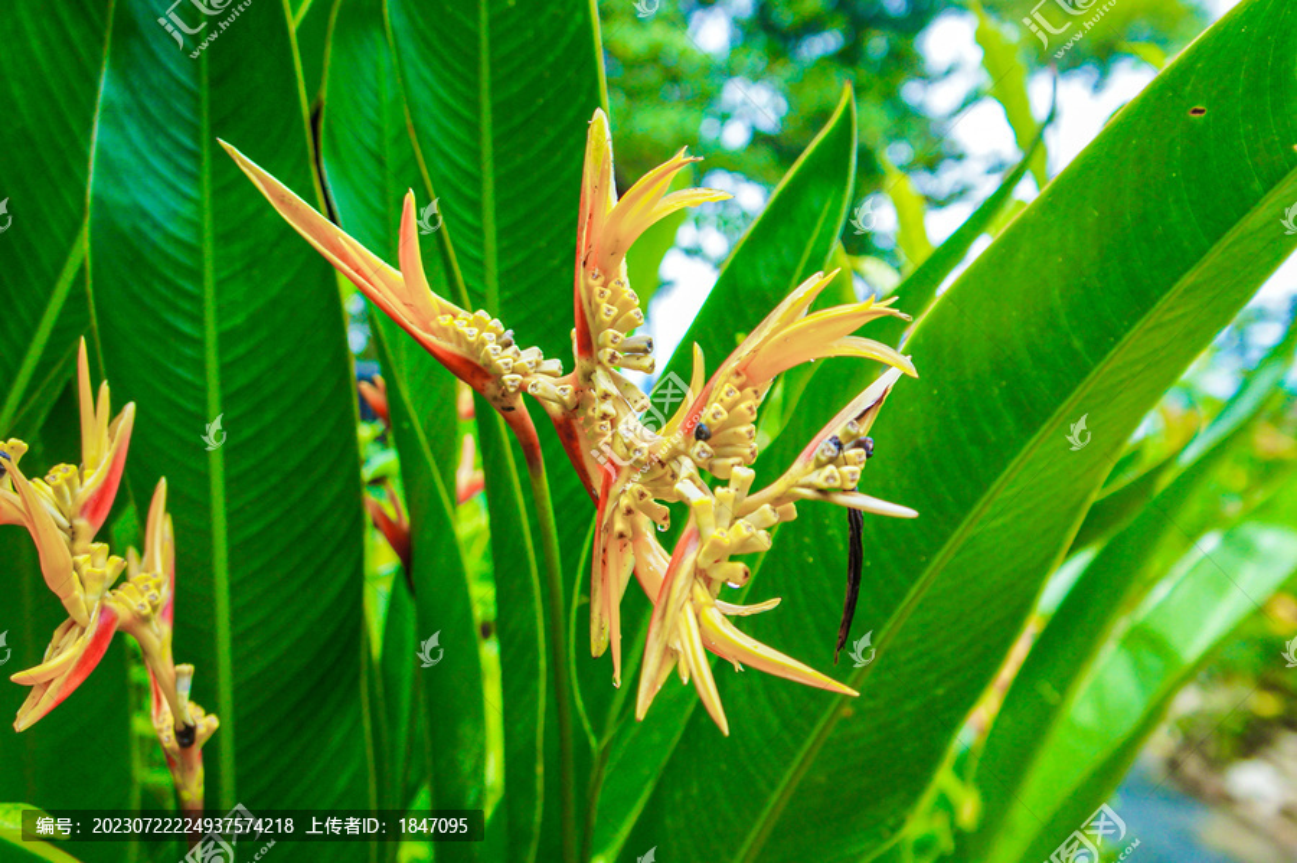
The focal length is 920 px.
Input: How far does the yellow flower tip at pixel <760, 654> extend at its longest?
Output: Roughly 0.036 m.
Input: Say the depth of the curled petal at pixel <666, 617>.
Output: Roughly 0.187 m.
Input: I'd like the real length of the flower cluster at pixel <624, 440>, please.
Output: Roughly 0.186 m.
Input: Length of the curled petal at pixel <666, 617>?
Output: Roughly 0.041 m.
